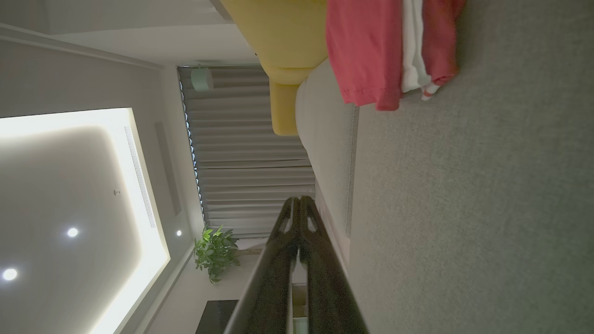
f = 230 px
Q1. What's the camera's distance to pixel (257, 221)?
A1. about 424.0cm

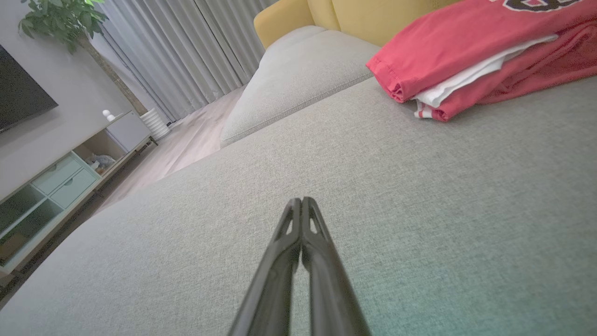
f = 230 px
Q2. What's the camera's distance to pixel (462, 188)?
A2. about 15.8cm

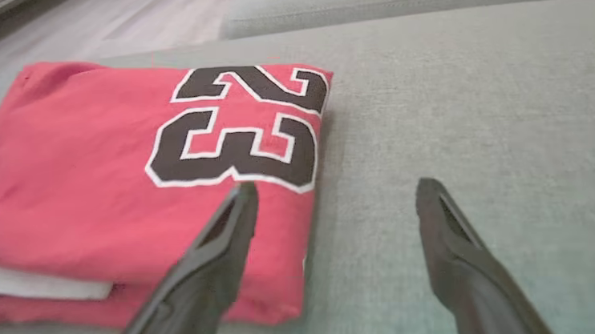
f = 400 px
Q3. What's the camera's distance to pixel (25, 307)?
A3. about 17.2cm

